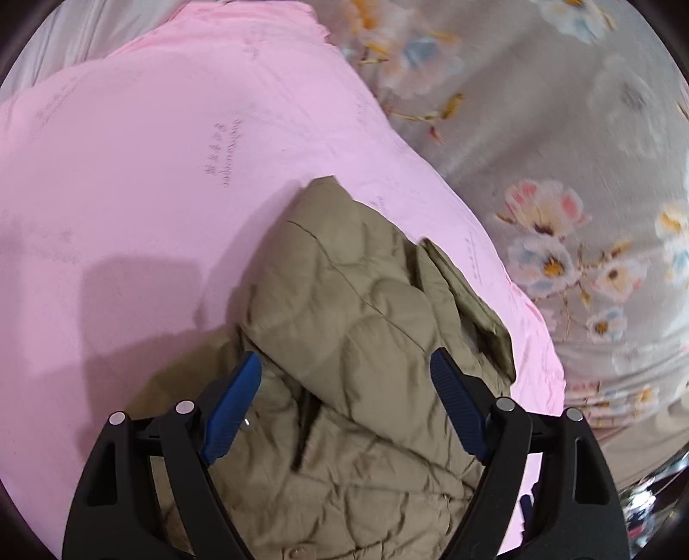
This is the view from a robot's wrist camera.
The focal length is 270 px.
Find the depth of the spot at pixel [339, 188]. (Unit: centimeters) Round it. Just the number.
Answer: 23
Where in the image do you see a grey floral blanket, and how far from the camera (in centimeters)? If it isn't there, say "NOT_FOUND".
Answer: [538, 150], 38 centimetres
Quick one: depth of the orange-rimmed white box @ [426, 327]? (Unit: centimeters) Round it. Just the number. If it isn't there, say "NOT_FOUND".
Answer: NOT_FOUND
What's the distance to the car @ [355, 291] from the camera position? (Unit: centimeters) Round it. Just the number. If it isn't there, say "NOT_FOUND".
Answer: NOT_FOUND
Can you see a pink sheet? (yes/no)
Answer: yes
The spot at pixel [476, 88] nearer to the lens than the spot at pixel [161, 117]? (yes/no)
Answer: no
